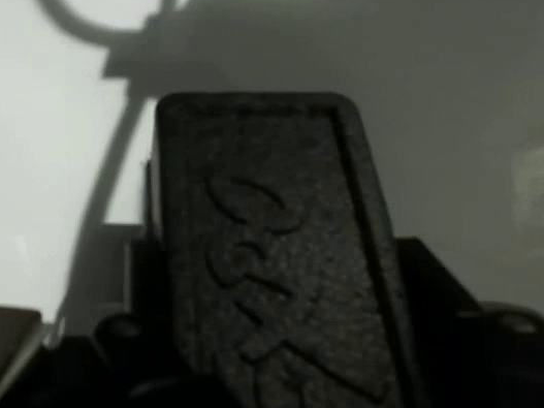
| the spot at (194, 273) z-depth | 14.3cm |
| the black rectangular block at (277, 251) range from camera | 14.9cm |
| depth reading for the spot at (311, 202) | 15.9cm |
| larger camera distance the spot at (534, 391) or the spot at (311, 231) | The spot at (311, 231) |
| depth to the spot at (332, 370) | 13.6cm |
